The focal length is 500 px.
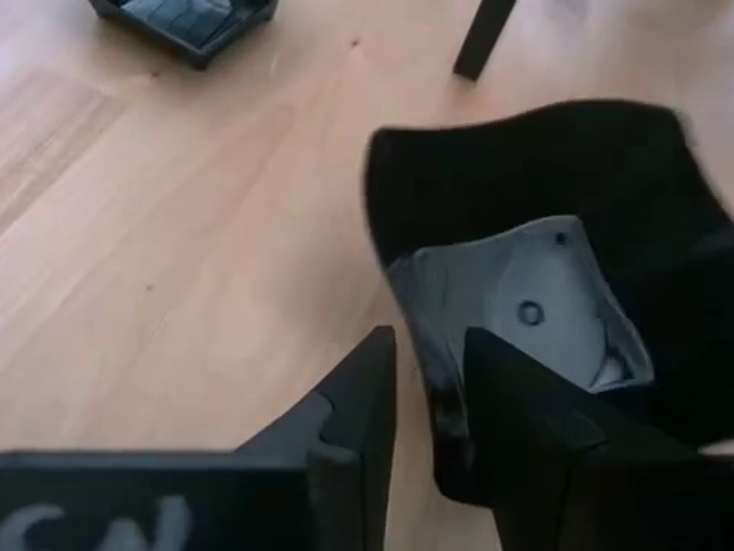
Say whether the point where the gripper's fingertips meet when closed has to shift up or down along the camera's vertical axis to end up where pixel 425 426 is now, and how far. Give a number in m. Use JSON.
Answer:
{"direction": "down", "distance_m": 0.019}

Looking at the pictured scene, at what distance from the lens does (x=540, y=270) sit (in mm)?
136

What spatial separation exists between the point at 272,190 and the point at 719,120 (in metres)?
0.218

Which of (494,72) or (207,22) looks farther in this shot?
(494,72)

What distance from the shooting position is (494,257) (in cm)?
13.6

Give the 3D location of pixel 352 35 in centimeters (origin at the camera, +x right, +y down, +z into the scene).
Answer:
(-0.6, -9.7, 20.2)

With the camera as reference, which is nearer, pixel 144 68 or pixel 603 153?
pixel 603 153

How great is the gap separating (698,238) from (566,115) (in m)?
0.043

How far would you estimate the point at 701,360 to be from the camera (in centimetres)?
11.4

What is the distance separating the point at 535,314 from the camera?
13.2 centimetres

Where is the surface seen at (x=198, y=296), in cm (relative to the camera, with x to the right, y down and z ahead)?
(-4.4, 0.5, 13.0)

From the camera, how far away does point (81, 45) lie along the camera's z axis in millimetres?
167

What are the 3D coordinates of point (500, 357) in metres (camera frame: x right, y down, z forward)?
(0.024, 0.015, 0.088)

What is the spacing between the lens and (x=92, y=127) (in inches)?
5.91

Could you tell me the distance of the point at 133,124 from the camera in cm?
15.4

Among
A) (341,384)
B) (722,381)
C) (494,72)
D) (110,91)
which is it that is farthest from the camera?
(494,72)

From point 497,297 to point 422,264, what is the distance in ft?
0.073

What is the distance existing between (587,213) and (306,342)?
0.084 m

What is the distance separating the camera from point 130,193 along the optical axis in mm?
141

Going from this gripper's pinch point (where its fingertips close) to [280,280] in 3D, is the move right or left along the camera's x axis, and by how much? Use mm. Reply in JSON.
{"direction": "left", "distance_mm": 36}

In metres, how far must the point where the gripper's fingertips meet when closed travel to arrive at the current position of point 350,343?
0.029

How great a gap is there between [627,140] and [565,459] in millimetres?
98

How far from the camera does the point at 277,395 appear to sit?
0.121 m

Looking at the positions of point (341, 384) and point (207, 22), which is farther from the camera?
point (207, 22)

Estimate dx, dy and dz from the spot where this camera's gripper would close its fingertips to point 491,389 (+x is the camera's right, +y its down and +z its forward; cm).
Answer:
(0.9, 0.1, -2.3)

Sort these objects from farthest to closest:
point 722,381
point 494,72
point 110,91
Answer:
point 494,72 → point 110,91 → point 722,381
